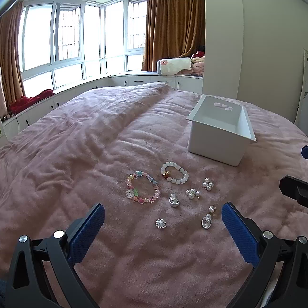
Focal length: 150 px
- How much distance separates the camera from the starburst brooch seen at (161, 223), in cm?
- 23.6 cm or so.
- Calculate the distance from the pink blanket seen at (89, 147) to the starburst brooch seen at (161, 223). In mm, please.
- Around 280 mm, point to point.
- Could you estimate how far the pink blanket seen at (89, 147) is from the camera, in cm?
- The pink blanket seen at (89, 147) sits about 38.0 cm away.
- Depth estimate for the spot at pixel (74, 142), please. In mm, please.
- It's roughly 389 mm from the lens.
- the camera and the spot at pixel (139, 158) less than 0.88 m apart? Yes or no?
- yes
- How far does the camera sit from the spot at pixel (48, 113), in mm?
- Close to 835 mm.
